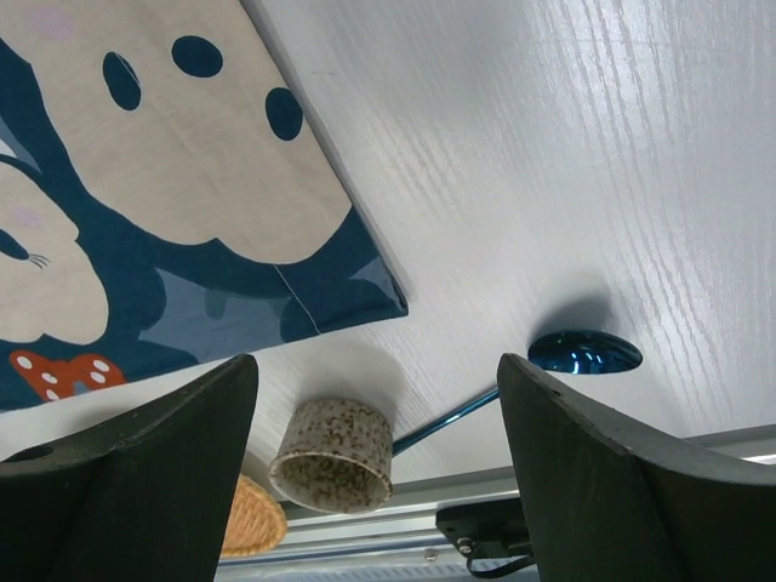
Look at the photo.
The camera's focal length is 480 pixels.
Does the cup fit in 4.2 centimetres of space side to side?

no

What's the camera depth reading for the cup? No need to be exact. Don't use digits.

twenty-five centimetres

